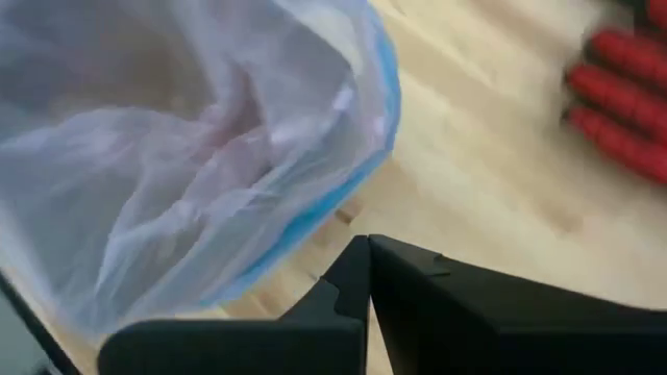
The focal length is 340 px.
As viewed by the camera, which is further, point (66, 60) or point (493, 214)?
point (493, 214)

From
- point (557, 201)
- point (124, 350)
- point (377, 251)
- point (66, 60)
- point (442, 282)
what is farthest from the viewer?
point (557, 201)

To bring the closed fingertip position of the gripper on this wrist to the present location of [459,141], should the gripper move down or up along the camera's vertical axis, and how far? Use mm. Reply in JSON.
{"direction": "up", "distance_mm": 71}

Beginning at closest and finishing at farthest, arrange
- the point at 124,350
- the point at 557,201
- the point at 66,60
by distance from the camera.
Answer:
the point at 124,350 < the point at 66,60 < the point at 557,201

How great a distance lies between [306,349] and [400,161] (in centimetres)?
35.1

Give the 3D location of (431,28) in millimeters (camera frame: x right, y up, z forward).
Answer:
(112, 185, 384)

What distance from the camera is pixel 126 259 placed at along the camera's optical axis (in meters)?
0.290

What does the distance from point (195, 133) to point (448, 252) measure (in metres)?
0.277

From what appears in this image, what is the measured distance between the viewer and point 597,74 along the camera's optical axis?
308 mm

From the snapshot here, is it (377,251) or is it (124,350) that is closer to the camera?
(124,350)

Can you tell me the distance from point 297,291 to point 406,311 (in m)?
0.339

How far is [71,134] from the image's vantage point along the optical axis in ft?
0.930

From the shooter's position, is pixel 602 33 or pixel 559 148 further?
pixel 559 148

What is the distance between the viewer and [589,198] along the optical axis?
33.7cm

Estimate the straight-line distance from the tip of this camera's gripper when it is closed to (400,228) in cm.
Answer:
26.6

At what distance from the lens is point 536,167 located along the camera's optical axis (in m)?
0.349

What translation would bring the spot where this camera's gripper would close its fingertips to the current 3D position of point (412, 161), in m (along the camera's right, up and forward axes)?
(0.075, 0.049, 0.263)

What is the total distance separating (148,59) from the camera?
295 mm

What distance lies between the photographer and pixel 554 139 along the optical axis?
34.9 cm

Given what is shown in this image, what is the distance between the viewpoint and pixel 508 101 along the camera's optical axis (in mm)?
361

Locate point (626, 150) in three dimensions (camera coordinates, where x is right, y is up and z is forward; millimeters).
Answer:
(267, 36, 305)

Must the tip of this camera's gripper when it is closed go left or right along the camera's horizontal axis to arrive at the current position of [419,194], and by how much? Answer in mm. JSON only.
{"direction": "right", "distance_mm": 82}

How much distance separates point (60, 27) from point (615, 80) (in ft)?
1.585

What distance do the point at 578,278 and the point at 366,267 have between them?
350mm

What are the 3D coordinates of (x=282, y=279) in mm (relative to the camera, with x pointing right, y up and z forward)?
(-59, -104, 387)

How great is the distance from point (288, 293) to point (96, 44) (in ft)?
0.994

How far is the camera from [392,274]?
0.076 m
